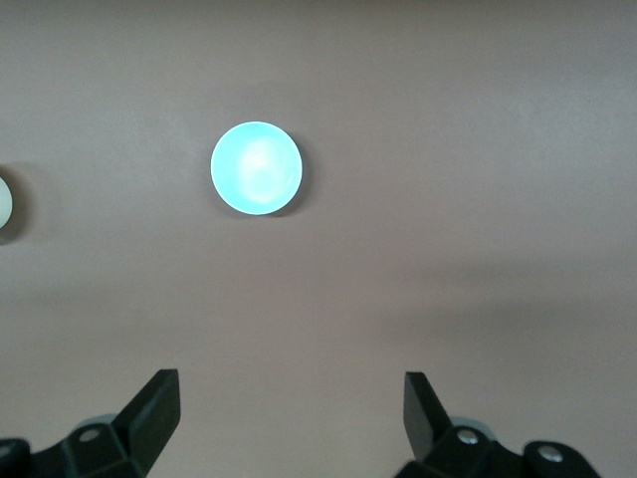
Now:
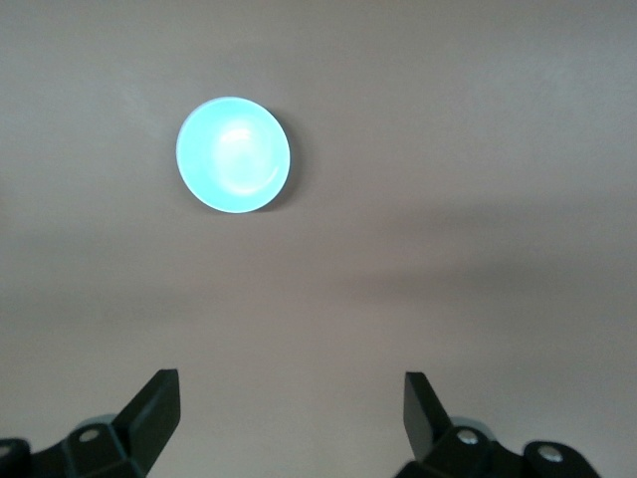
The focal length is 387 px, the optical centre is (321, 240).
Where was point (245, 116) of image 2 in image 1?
[265, 137]
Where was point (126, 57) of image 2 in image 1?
[172, 90]
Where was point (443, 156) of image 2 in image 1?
[428, 172]
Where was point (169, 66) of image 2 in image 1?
[206, 97]
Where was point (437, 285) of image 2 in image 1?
[425, 283]
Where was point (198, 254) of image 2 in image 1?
[221, 252]
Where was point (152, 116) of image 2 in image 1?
[190, 136]
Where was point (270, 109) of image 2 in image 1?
[286, 131]
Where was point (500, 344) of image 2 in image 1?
[482, 337]
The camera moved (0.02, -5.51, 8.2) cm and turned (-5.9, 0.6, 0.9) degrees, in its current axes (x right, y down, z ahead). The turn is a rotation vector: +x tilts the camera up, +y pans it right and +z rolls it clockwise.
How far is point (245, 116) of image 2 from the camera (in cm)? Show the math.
Match in image 1: (265, 137)
Lens distortion: small
Corrected for the turn = (265, 137) rotated by (5.9, -0.6, -0.9) degrees = (257, 94)
Parallax in y = 94 - 116 = -22 px
Pixels from centre = 94 - 240 = -146 px
Depth = (focal length * move down - pixels from centre * move ahead) / parallax = (387 * (-5.51) - (-146) * 8.2) / (-22) = (-2132.37 - (-1197.2)) / (-22) = -935.17 / (-22) = 42.5 cm
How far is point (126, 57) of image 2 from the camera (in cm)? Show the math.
Match in image 1: (172, 90)
Lens distortion: small
Corrected for the turn = (172, 90) rotated by (5.9, -0.6, -0.9) degrees = (157, 44)
Parallax in x = 157 - 126 = 31 px
Pixels from centre = 157 - 321 = -164 px
Depth = (focal length * move right - pixels from centre * move ahead) / parallax = (387 * 0.02 - (-164) * 8.2) / 31 = (7.74 - (-1344.8)) / 31 = 1352.54 / 31 = 43.6 cm
